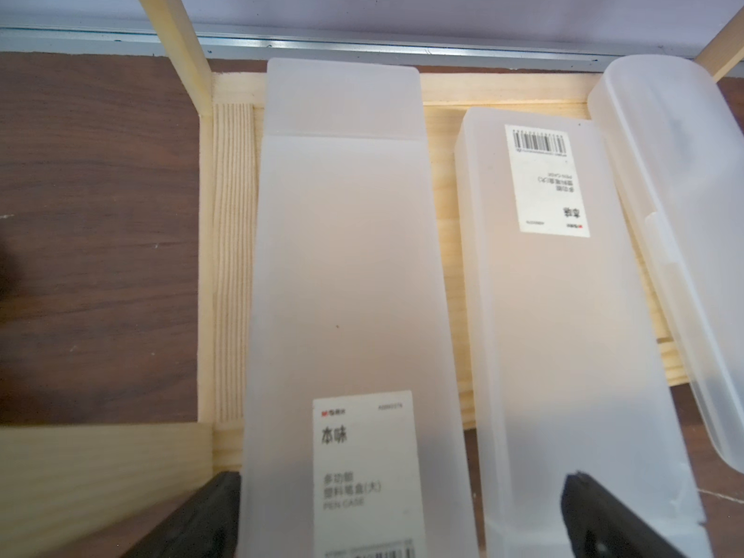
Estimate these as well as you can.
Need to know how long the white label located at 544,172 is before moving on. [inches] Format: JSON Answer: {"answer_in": 2.1}
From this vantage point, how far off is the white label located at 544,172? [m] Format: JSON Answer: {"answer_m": 0.149}
